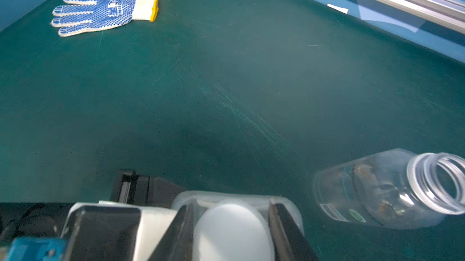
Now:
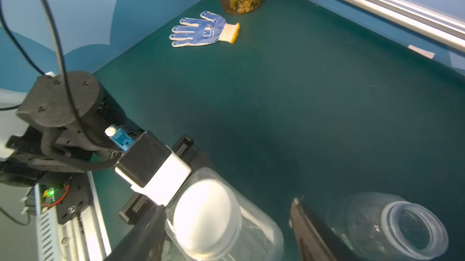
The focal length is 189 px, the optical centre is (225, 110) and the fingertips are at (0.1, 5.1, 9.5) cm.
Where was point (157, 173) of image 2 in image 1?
out of view
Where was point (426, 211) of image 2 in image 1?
[454, 158]
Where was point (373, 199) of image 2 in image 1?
[382, 160]
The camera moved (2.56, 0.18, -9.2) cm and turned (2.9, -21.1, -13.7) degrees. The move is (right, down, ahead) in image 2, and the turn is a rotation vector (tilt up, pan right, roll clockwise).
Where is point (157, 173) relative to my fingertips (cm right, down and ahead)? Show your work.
Same point in image 1: out of view, so can't triangulate
Estimated depth ≈ 14.5 cm
Right of the camera ≈ -5.2 cm
Down from the camera ≈ 4.5 cm
Offset = (right, down, depth) − fingertips = (-5.2, 4.5, 14.5) − (0.1, 5.1, 9.5) = (-5.3, -0.6, 5.0) cm
Between the fingers? no
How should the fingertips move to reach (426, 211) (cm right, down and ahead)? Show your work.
Same point in image 1: (454, 158)
Lens distortion: small
With the camera's turn undone = (454, 158) rotated by (-2.9, 21.1, 13.7) degrees = (758, 344)
Shift in x = 758 − 426 = 332 px
Pixels from centre = 758 − 225 = 533 px
Depth = (focal length × move right − pixels from centre × move ahead) ÷ shift = (189 × 2.56 − 533 × (-9.2)) ÷ 332 = (483.84 − (-4903.6)) ÷ 332 = 5387.44 ÷ 332 = 16.2 cm
Right of the camera ≈ 17.3 cm
Down from the camera ≈ 8.2 cm
Offset = (right, down, depth) − fingertips = (17.3, 8.2, 16.2) − (0.1, 5.1, 9.5) = (17.2, 3.1, 6.7) cm
Between the fingers? no
